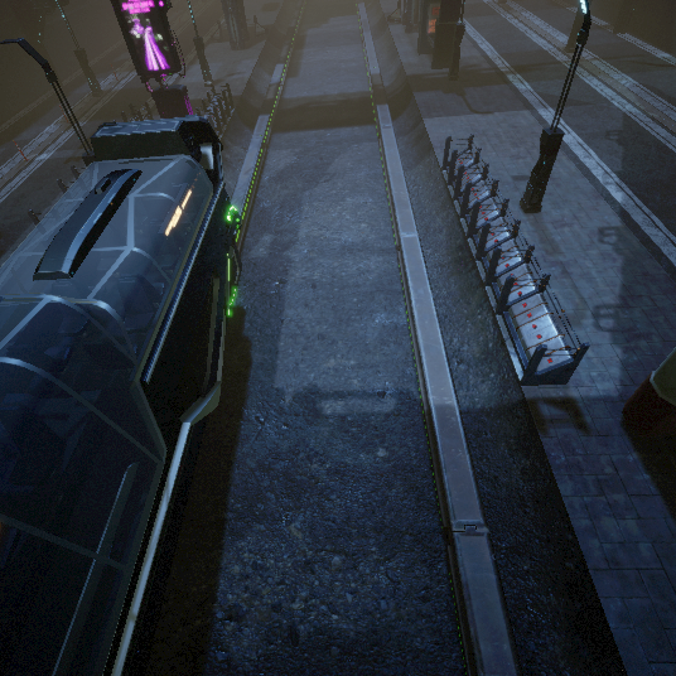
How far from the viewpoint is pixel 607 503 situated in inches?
291

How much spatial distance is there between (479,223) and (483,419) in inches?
264

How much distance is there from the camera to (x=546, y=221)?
13.8 metres

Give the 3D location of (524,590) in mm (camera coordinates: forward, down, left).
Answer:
(7241, 4655, -3404)

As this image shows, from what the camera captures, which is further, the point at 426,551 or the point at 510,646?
the point at 426,551

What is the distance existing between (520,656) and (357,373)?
6847 millimetres

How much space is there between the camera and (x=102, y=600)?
5.44 m

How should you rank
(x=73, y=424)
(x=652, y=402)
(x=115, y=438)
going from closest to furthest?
(x=73, y=424), (x=115, y=438), (x=652, y=402)

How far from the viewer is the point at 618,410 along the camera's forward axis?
344 inches

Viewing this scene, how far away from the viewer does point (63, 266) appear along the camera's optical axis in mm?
5970

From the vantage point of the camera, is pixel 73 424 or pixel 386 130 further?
pixel 386 130

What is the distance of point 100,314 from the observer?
25.9ft

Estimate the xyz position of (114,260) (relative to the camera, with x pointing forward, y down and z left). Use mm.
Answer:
(8514, -1618, 4753)

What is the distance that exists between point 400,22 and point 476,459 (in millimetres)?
38551

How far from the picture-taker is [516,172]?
16.3 meters

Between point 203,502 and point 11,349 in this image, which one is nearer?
point 11,349

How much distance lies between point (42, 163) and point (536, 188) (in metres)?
22.5

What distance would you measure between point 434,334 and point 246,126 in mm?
19116

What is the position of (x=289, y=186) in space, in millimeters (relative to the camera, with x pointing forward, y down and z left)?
(19158, -6992, 2290)

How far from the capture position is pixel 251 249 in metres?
15.8

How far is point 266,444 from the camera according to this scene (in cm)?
984

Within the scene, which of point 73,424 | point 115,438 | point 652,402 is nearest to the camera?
point 73,424

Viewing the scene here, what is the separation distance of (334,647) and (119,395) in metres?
5.86
